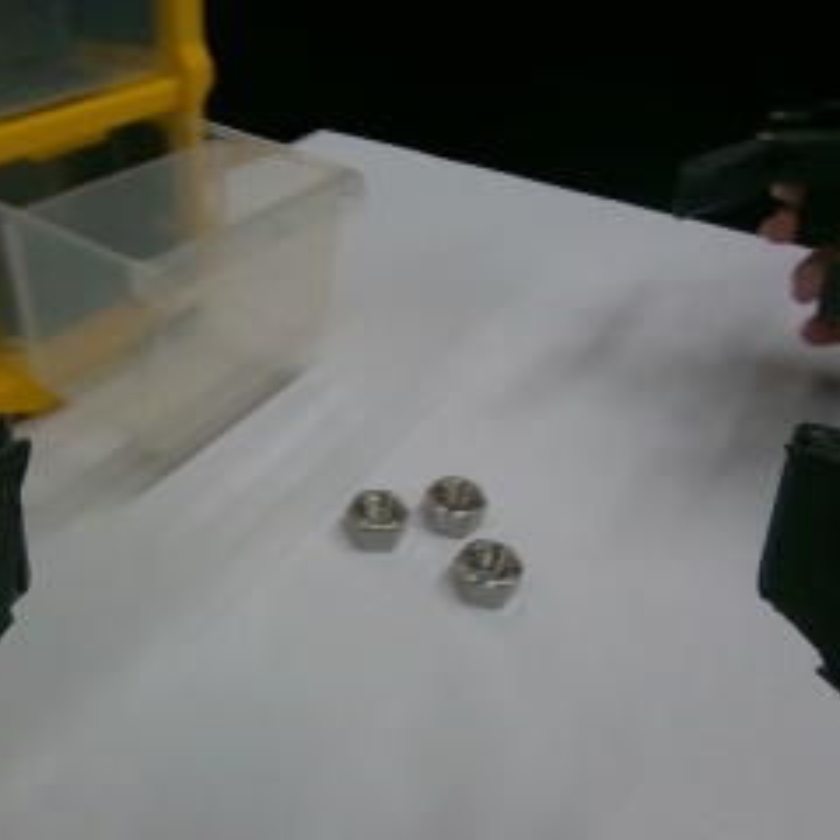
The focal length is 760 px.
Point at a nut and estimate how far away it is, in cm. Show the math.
Position in the image: (456, 505)
Edge pixels: (421, 507), (484, 507)
Span in the image = 484 - 421 = 63 px
Real span ~ 2.4 cm
Distance from the camera = focal length * real span / span in the image = 760 * 2.4 / 63 = 29.0 cm
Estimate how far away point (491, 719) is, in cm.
23.1
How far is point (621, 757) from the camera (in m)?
0.22
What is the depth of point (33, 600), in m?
0.26
